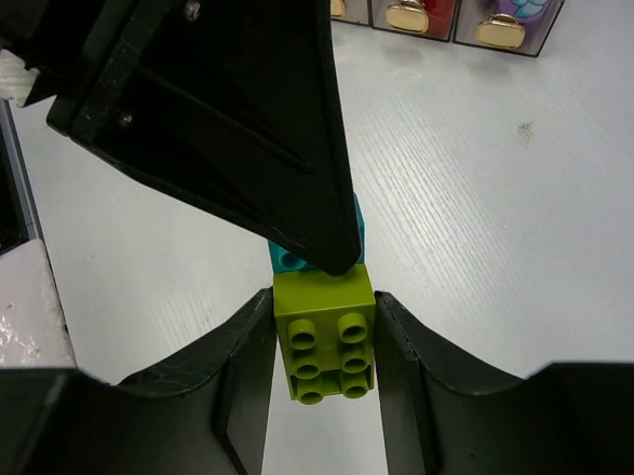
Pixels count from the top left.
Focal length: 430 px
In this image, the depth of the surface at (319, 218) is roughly 13 cm.
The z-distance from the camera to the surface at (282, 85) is 10 cm.
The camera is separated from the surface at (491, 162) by 36 cm.
